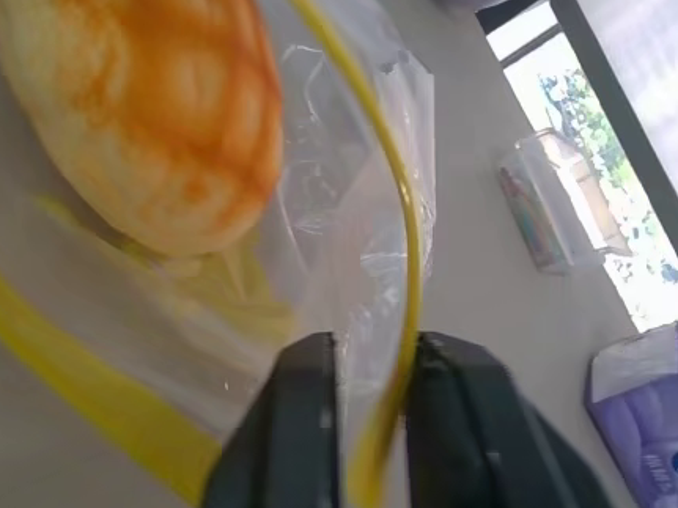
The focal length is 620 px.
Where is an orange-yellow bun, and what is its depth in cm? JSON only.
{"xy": [131, 38], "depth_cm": 11.9}
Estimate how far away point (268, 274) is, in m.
0.168
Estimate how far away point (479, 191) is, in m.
0.406
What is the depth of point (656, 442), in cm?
36.7
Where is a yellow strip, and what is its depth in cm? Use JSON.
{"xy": [376, 447], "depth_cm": 9.9}
